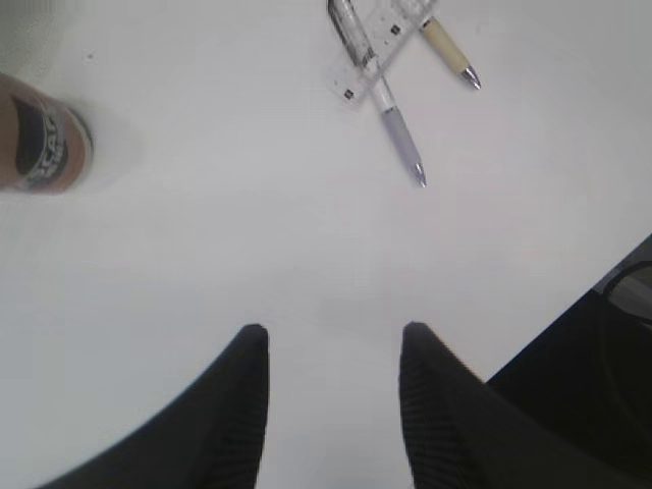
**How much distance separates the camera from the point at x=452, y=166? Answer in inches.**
13.4

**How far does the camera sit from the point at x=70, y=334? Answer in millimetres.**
325

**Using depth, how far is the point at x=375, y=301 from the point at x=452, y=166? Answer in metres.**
0.106

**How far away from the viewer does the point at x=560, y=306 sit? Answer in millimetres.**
355

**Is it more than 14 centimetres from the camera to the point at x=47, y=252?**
Yes.

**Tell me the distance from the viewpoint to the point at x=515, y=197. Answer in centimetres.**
34.7

